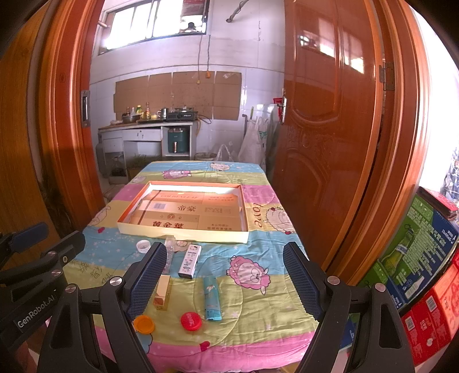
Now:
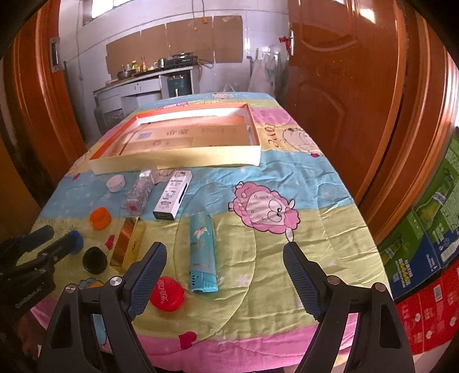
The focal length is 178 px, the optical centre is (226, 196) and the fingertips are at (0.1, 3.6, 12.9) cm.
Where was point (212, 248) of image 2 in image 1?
[217, 296]
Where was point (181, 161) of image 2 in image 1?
[193, 237]
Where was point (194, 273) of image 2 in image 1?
[208, 310]
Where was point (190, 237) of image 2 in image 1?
[204, 290]
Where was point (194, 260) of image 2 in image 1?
[207, 303]
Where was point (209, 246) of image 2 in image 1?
[216, 295]
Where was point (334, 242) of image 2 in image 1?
[292, 294]
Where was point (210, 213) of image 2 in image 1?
[215, 276]
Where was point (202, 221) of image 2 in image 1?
[211, 281]
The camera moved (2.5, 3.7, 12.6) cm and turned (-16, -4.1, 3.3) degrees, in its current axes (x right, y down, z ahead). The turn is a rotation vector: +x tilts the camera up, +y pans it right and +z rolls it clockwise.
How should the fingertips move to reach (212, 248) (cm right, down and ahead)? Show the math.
In image 1: (217, 296)
Lens distortion: noticeable, but triangulation still works here
With the camera's turn undone = (217, 296) rotated by (16, 4.1, -3.3) degrees = (234, 238)
Disparity in x = 234 - 212 = 22 px
Pixels from centre = 234 - 226 = 8 px
Depth = (focal length * move right - pixels from centre * move ahead) / disparity = (178 * 2.5 - 8 * 12.6) / 22 = (445 - 100.8) / 22 = 344.2 / 22 = 15.6 cm
Right of the camera: about -1.3 cm
Down from the camera: about 4.7 cm
From the fingertips = (right, down, depth) - fingertips = (-1.3, 4.7, 15.6) - (0.1, 3.6, 12.9) = (-1.4, 1.1, 2.7) cm
Between the fingers? no
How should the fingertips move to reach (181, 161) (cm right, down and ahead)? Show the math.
In image 1: (193, 237)
Lens distortion: small
With the camera's turn undone = (193, 237) rotated by (16, 4.1, -3.3) degrees = (208, 188)
Disparity in x = 208 - 181 = 27 px
Pixels from centre = 208 - 226 = -18 px
Depth = (focal length * move right - pixels from centre * move ahead) / disparity = (178 * 2.5 - (-18) * 12.6) / 27 = (445 - (-226.8)) / 27 = 671.8 / 27 = 24.9 cm
Right of the camera: about -6.5 cm
Down from the camera: about -5.1 cm
From the fingertips = (right, down, depth) - fingertips = (-6.5, -5.1, 24.9) - (0.1, 3.6, 12.9) = (-6.6, -8.7, 12.0) cm
Between the fingers? no
